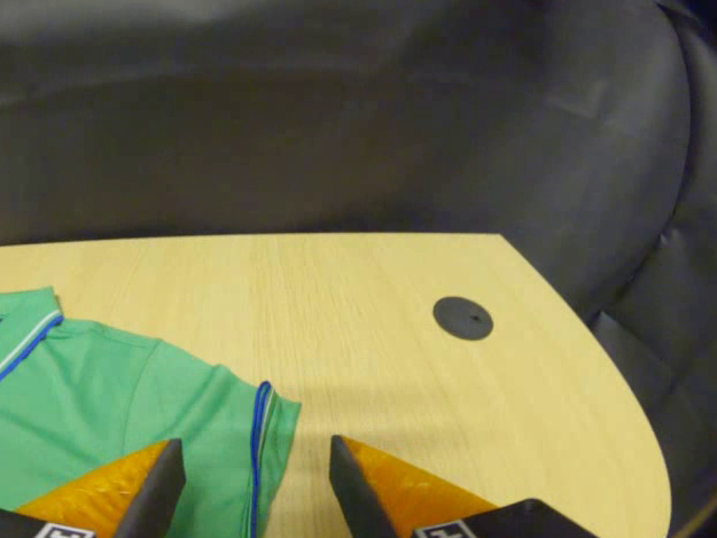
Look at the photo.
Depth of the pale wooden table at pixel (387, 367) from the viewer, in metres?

0.246 m.

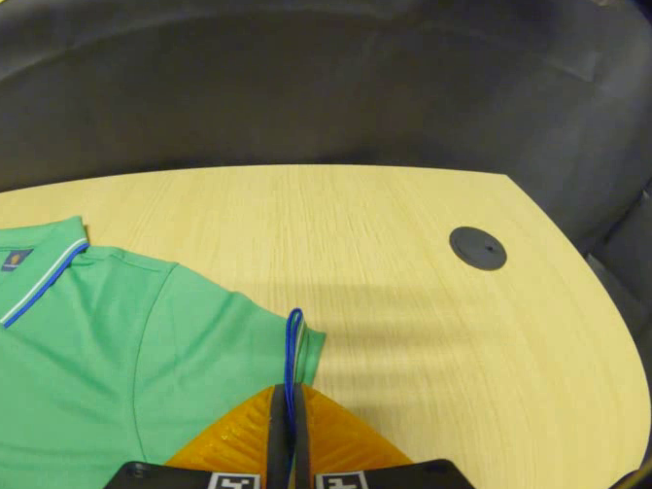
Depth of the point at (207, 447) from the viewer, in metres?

0.076 m.

